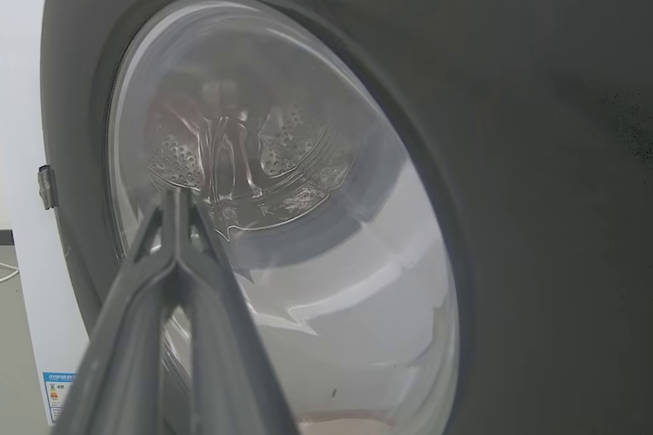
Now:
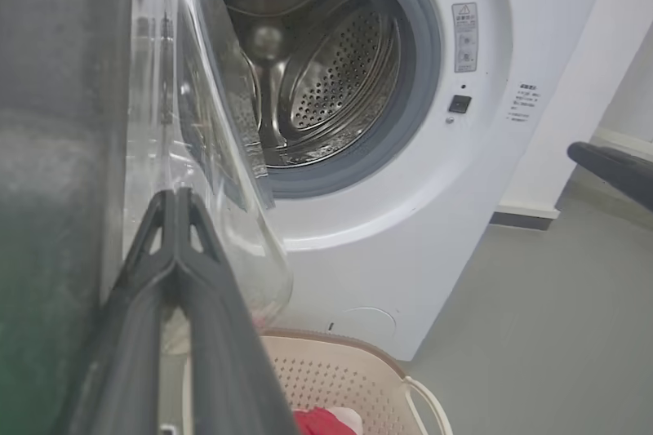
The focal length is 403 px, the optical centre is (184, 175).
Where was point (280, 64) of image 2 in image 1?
[242, 112]
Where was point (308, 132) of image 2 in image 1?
[283, 178]
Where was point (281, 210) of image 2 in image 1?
[265, 282]
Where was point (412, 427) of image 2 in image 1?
out of view
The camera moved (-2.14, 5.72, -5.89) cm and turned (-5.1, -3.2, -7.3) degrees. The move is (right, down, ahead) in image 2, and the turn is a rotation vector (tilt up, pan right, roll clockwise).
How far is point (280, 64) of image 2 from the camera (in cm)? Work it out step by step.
Same point in image 1: (242, 112)
Lens distortion: small
With the camera's turn undone = (242, 112) rotated by (5.1, 3.2, 7.3) degrees = (276, 84)
Shift in y = 84 - 64 = 20 px
Pixels from centre = 84 - 175 = -91 px
Depth = (focal length * move down - pixels from centre * move ahead) / shift = (403 * 5.72 - (-91) * (-5.89)) / 20 = (2305.16 - 535.99) / 20 = 1769.17 / 20 = 88.5 cm
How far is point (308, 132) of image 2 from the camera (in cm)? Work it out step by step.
Same point in image 1: (283, 178)
Lens distortion: small
With the camera's turn undone = (283, 178) rotated by (5.1, 3.2, 7.3) degrees = (308, 156)
Shift in y = 156 - 132 = 24 px
Pixels from centre = 156 - 175 = -19 px
Depth = (focal length * move down - pixels from centre * move ahead) / shift = (403 * 5.72 - (-19) * (-5.89)) / 24 = (2305.16 - 111.91) / 24 = 2193.25 / 24 = 91.4 cm
